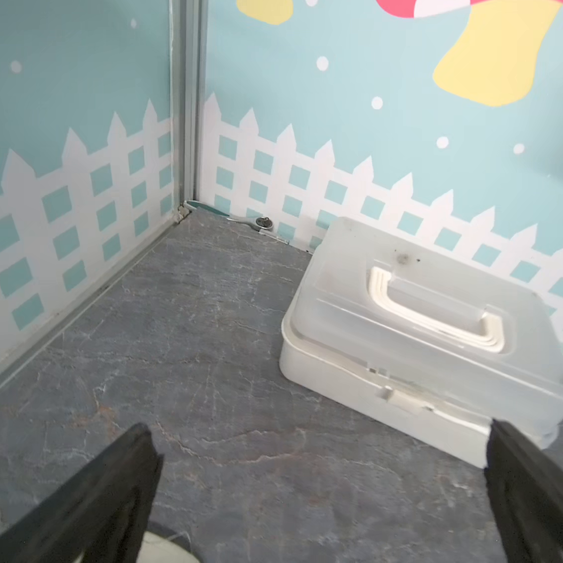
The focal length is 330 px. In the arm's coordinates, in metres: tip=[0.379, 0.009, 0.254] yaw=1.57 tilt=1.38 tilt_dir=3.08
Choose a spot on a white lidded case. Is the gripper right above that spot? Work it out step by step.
White lidded case: at (427, 328)
Spot straight below the gripper: below the picture
Gap right in the picture ≈ 0.132 m
Gap up in the picture ≈ 0.146 m
Picture right, in the arm's axes = (cos(yaw), sin(yaw)) = (cos(1.57), sin(1.57)) = (0.001, 1.000)
Picture up, in the arm's axes = (-sin(yaw), cos(yaw)) = (-1.000, 0.001)
Move = gap right · picture right + gap up · picture up = 0.132 · (0.001, 1.000) + 0.146 · (-1.000, 0.001) = (-0.146, 0.132) m
New position = tip + move = (0.379, 0.009) + (-0.146, 0.132) = (0.233, 0.141) m
Distance to move = √((-0.146)² + 0.132²) = 0.197 m
Lined up (within 0.02 m)? 0.197 ≥ 0.02, so no
